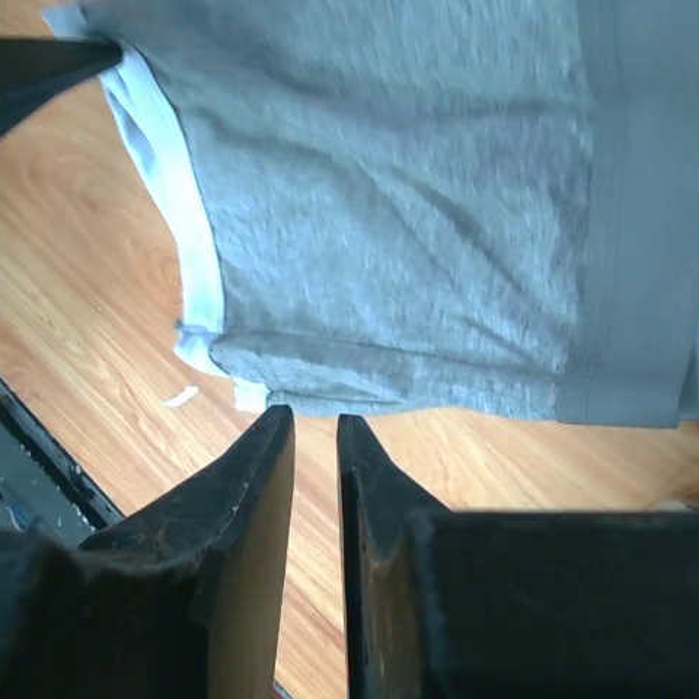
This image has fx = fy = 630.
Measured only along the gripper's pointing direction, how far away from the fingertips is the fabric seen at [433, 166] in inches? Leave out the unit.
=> 3.4
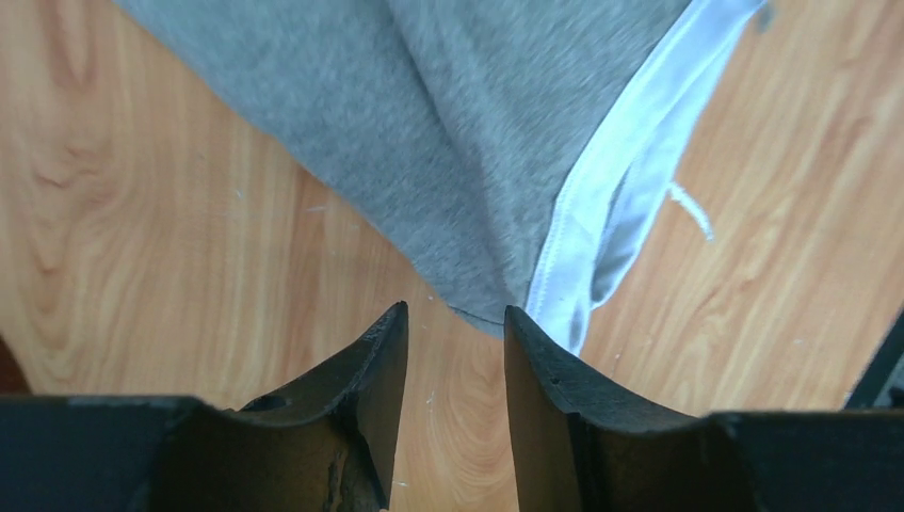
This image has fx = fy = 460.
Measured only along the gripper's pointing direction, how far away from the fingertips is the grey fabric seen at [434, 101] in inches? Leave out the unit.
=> 2.5
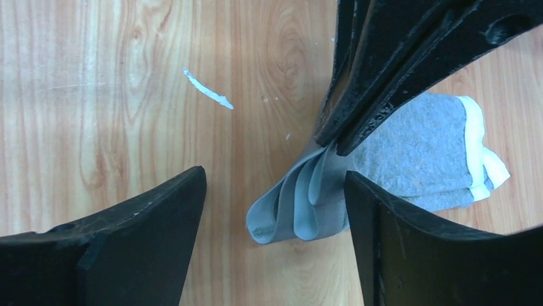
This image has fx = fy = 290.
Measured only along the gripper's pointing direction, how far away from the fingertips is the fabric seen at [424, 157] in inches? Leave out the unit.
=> 1.9
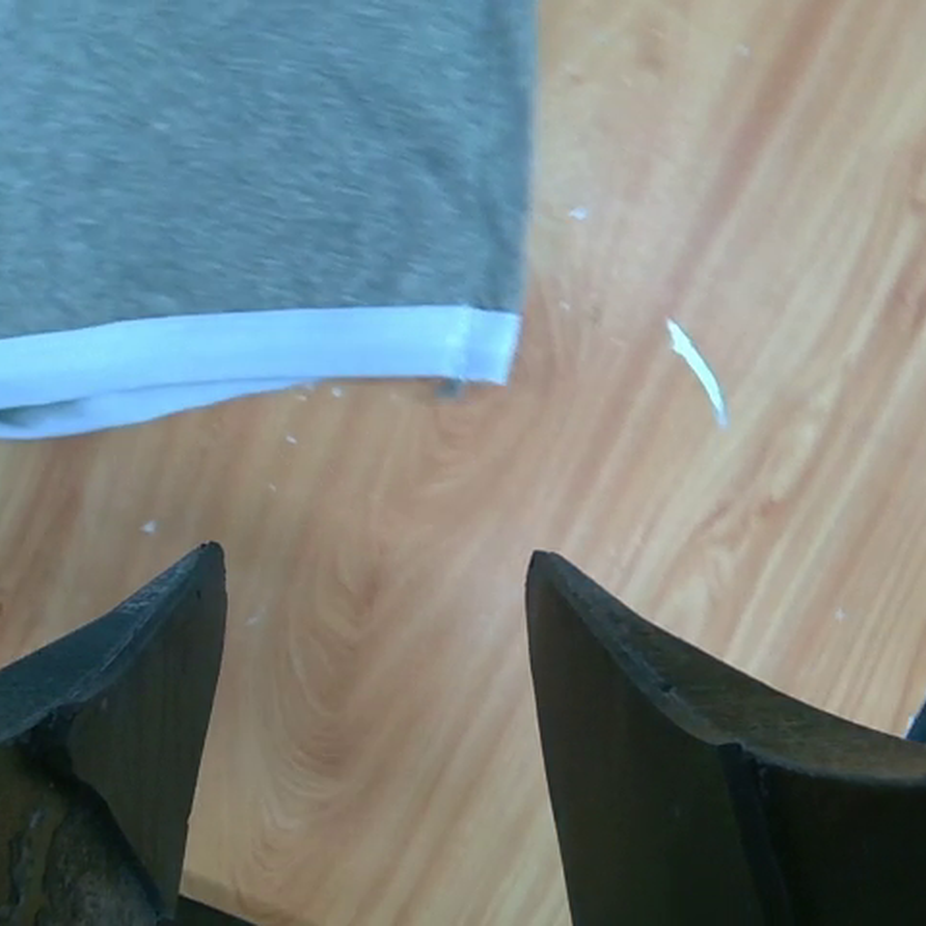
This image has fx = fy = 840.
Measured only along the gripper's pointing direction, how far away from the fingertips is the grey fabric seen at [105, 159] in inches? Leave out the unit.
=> 4.3
